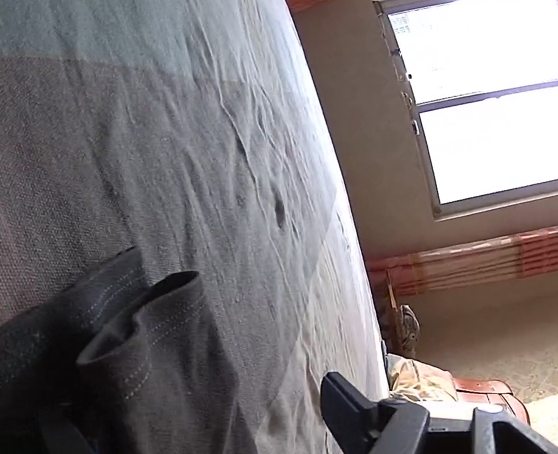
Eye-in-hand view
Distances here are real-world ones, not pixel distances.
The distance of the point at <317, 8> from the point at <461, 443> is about 8.9 feet.
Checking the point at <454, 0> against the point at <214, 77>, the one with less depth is the point at <214, 77>.
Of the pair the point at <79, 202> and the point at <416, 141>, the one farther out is the point at <416, 141>.
